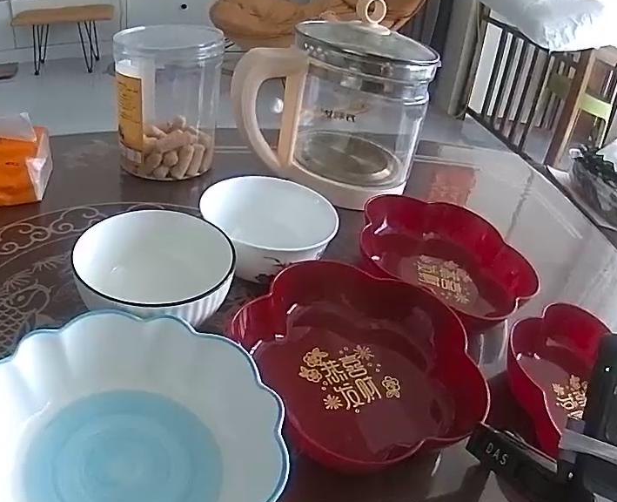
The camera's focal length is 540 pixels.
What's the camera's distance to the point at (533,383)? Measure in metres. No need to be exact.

About 0.37 m

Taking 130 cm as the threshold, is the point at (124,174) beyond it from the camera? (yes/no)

No

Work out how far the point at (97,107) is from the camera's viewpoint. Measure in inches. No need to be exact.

About 81 in

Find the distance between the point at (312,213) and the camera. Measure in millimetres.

About 466 mm

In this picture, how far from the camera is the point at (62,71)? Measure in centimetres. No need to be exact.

About 239 cm

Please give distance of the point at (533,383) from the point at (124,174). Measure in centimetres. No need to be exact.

About 45 cm

